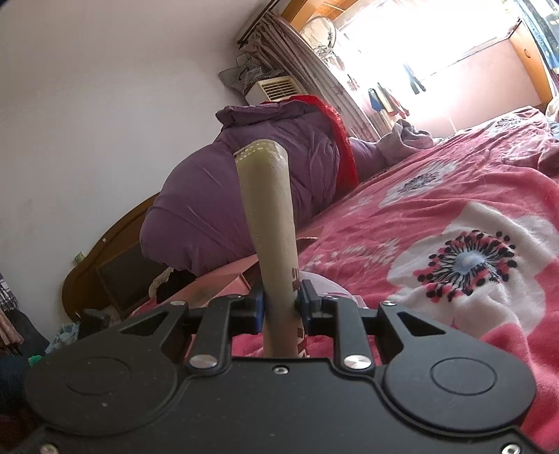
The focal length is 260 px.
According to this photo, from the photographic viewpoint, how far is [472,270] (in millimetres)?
195

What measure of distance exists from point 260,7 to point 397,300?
3.13 metres

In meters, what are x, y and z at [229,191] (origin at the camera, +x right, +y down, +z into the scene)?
(-0.161, -0.105, 0.798)

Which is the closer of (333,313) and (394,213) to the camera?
(333,313)

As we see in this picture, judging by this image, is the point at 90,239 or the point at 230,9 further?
the point at 230,9

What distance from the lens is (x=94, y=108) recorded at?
158.2 cm

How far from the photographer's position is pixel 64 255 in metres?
1.34

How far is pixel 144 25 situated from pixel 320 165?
2113 mm

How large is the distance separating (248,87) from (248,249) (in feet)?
7.04

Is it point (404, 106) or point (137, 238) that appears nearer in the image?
point (137, 238)

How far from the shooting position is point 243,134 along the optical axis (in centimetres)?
90.0

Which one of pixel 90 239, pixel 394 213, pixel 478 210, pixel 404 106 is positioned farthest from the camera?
pixel 404 106

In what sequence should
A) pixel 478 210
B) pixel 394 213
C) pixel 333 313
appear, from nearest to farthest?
1. pixel 333 313
2. pixel 478 210
3. pixel 394 213

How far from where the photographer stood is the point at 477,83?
82.05 inches

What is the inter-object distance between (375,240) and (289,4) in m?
2.87

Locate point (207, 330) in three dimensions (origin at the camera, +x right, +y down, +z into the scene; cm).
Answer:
(-2.2, 3.1, 7.1)

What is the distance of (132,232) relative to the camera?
5.197ft

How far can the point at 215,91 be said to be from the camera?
2.34m

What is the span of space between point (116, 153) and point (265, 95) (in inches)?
56.65

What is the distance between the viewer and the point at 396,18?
2.24 meters

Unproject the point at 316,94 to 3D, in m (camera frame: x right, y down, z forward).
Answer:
(0.362, -1.326, 2.390)

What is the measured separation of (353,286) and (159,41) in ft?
8.73

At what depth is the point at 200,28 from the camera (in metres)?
1.99
